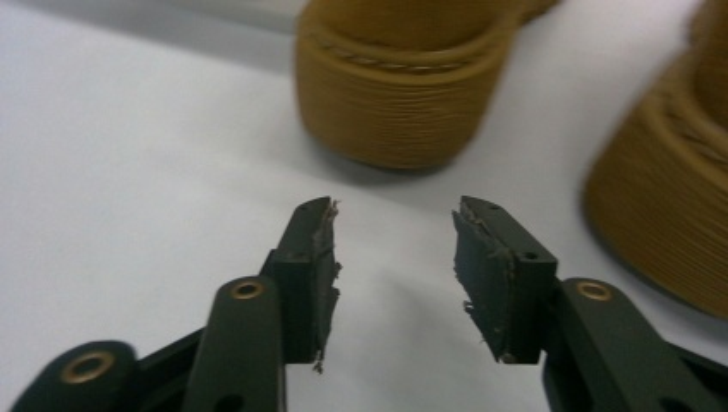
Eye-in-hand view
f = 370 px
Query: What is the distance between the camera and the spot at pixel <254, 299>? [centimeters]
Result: The spot at pixel <254, 299> sits about 7 cm away.
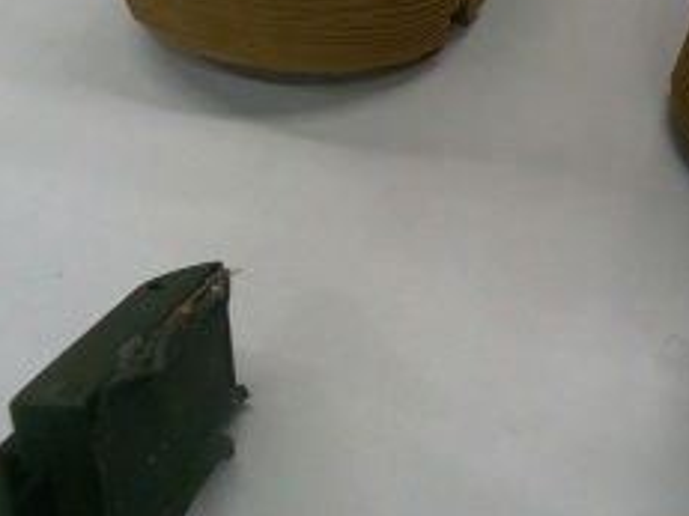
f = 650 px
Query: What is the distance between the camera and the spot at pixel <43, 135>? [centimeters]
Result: The spot at pixel <43, 135> sits about 14 cm away.
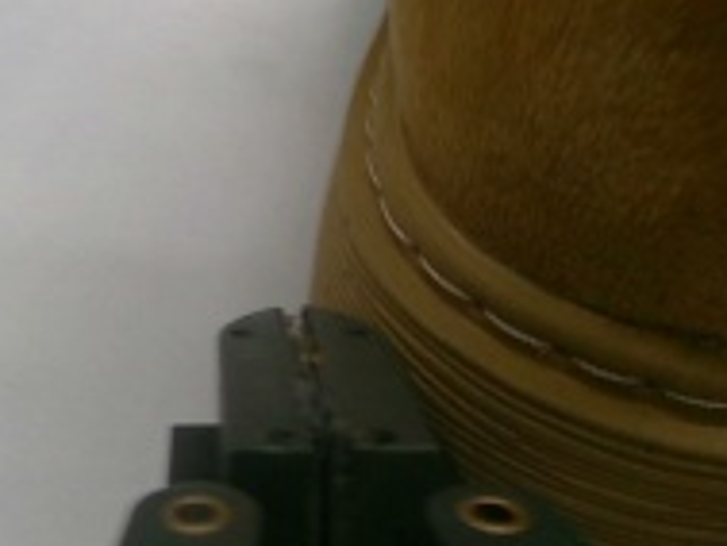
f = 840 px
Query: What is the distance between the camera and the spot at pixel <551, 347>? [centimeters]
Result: The spot at pixel <551, 347> sits about 9 cm away.
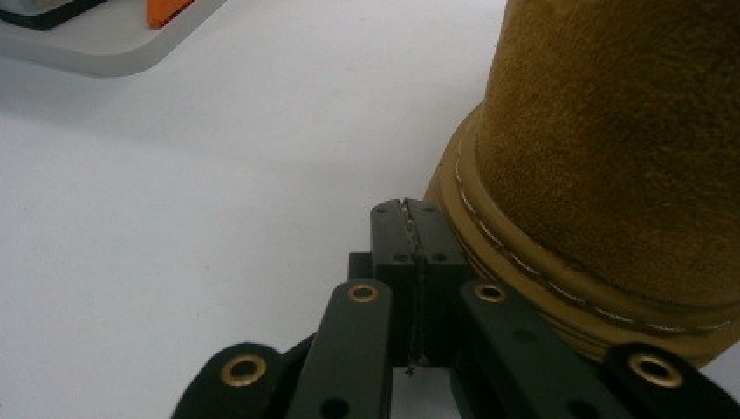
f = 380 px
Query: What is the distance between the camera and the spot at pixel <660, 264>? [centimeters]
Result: The spot at pixel <660, 264> sits about 7 cm away.
